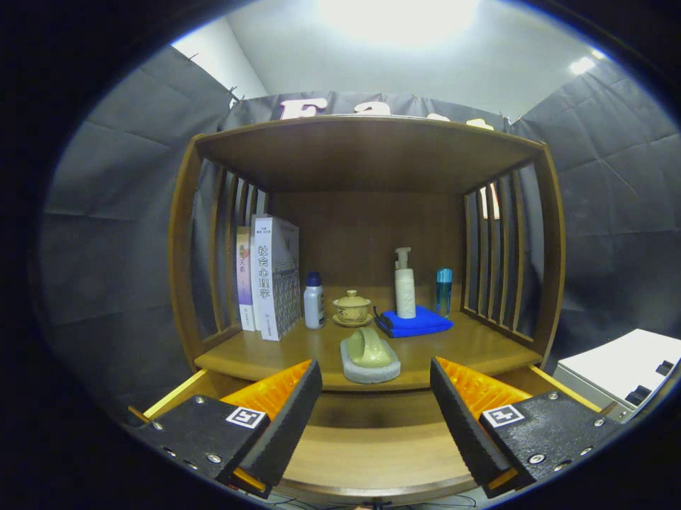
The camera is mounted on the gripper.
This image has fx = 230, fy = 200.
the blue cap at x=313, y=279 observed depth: 0.462 metres.
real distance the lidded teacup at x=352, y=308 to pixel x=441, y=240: 0.317 metres.
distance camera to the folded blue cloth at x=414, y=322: 0.423 metres.
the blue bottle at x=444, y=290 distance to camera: 0.473 metres.
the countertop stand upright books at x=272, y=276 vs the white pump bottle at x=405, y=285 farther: The white pump bottle.
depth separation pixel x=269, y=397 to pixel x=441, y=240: 0.478 metres.
